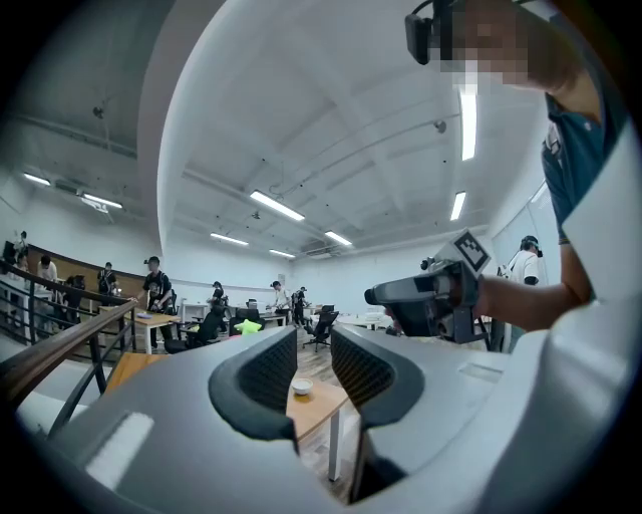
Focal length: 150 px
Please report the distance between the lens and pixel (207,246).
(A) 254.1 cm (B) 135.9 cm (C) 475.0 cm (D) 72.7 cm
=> (C) 475.0 cm
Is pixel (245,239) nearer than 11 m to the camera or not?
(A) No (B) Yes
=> (B) Yes
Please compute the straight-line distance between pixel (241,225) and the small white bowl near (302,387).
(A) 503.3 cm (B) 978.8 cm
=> (A) 503.3 cm
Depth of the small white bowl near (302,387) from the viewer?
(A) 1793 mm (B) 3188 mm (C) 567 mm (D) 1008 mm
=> (C) 567 mm
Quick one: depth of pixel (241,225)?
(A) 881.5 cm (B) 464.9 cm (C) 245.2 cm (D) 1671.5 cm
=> (B) 464.9 cm
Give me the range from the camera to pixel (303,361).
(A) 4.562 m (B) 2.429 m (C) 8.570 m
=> (B) 2.429 m
